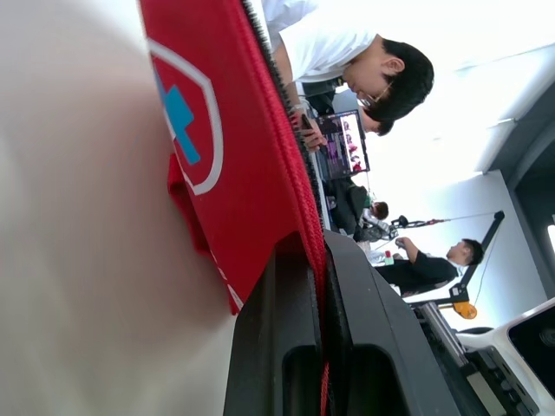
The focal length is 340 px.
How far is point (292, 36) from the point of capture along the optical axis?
2.806ft

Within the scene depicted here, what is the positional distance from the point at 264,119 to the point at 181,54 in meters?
0.044

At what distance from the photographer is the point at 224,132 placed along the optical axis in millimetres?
96

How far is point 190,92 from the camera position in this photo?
0.341 feet

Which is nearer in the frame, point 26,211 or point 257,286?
point 257,286

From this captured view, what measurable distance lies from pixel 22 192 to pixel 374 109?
102.6 centimetres

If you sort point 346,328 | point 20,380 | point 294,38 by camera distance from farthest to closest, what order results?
point 294,38, point 20,380, point 346,328

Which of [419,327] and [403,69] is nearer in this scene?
[419,327]

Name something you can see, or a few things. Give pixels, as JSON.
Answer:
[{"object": "red fabric", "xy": [235, 156]}]

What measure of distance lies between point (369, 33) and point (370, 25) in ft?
0.063

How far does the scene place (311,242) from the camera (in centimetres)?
7.2

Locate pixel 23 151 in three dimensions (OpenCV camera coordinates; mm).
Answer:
(-87, -20, 116)

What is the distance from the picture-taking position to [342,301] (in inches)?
2.50

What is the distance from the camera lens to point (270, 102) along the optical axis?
0.070 metres

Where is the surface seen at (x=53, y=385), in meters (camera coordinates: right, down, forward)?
(-0.072, 0.057, 0.109)

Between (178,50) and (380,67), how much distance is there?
3.224ft

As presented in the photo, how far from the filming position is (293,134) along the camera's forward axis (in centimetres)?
7.2

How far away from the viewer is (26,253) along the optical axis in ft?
0.360
